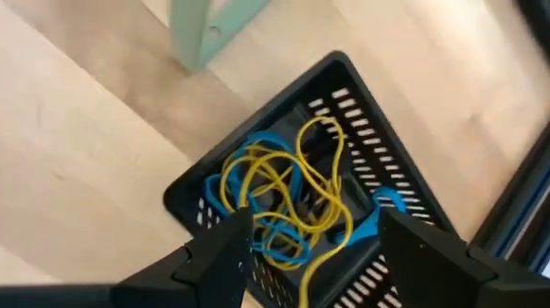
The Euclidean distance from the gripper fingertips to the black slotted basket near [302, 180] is 8.6cm.
